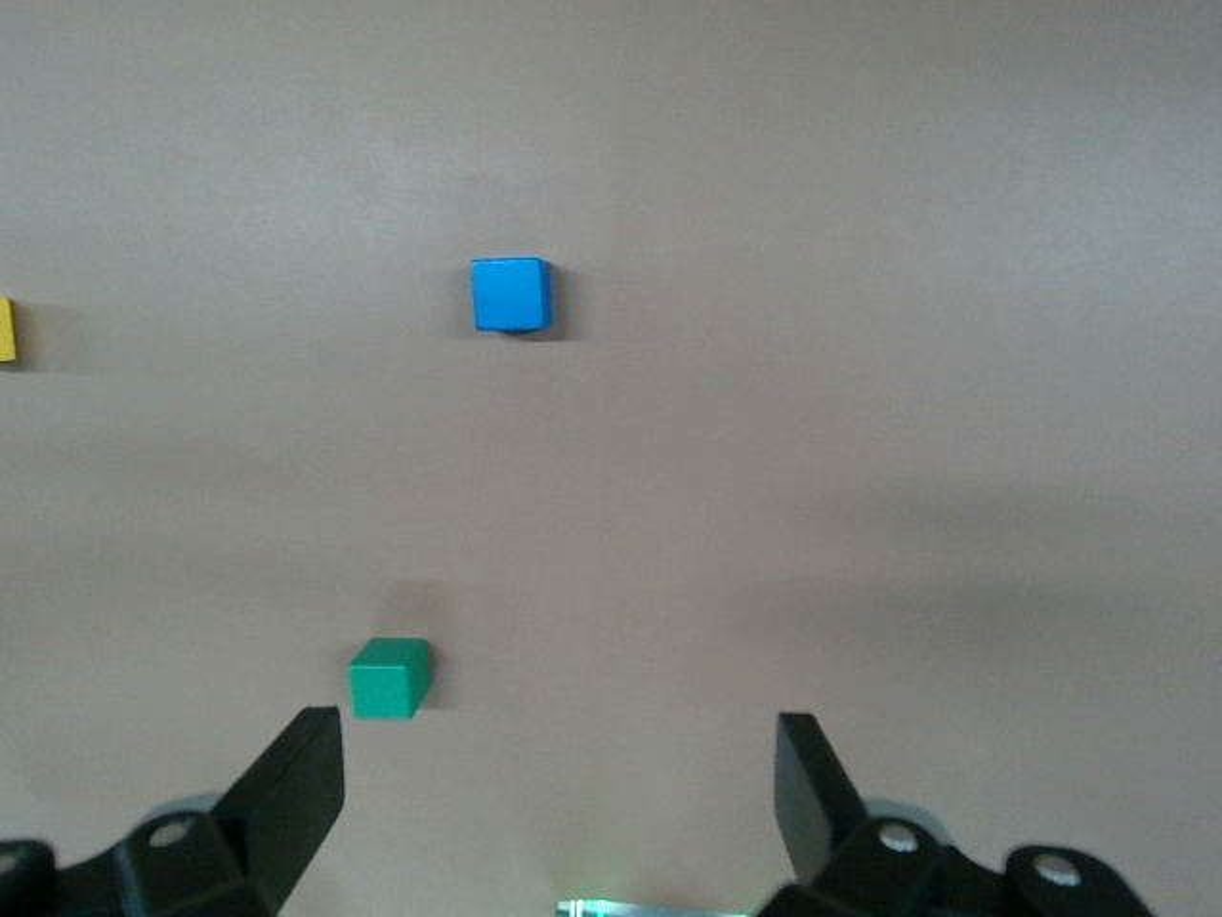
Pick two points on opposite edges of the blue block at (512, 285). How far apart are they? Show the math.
Real span ≈ 5.4 cm
Edges: (512, 256), (512, 333)
Span in the image = 333 - 256 = 77 px
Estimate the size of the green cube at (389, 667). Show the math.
Real span ≈ 6.6 cm
Edges: (389, 639), (389, 719)
Span in the image = 719 - 639 = 80 px
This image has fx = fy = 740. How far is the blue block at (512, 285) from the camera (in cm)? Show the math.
Depth = focal length × real span / span in the image = 740 × 5.4 / 77 = 51.9 cm
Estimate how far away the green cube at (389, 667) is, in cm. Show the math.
Depth = focal length × real span / span in the image = 740 × 6.6 / 80 = 61.0 cm
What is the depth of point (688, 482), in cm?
60.1
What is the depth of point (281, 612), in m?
0.65
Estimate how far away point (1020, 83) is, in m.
0.52
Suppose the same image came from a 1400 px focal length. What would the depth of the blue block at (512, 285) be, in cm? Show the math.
Depth = focal length × real span / span in the image = 1400 × 5.4 / 77 = 98.2 cm
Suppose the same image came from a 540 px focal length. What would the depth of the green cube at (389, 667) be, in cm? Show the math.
Depth = focal length × real span / span in the image = 540 × 6.6 / 80 = 44.5 cm
